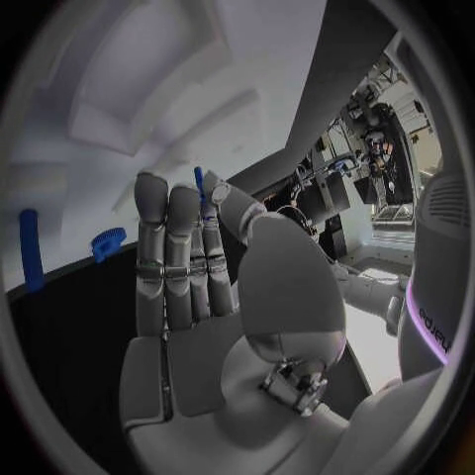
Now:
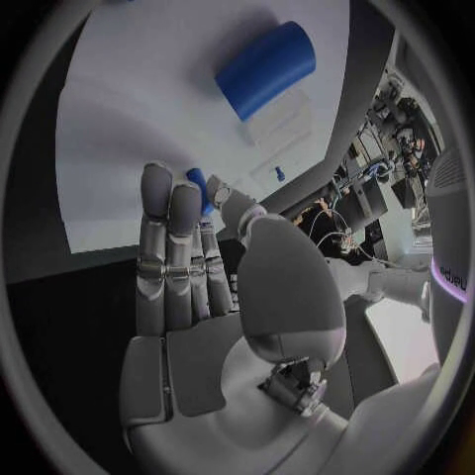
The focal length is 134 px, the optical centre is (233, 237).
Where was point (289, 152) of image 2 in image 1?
[219, 132]
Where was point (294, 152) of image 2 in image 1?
[230, 133]
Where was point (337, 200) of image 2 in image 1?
[300, 191]
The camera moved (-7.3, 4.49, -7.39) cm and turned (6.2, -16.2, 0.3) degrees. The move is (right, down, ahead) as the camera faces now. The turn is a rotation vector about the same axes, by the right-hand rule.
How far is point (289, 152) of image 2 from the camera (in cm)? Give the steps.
Same point in image 1: (219, 132)
Lens distortion: too large to triangulate
Depth by eye ≈ 19.2 cm
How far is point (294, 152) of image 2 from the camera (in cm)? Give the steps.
Same point in image 1: (230, 133)
Lens distortion: too large to triangulate
Depth by eye ≈ 19.6 cm
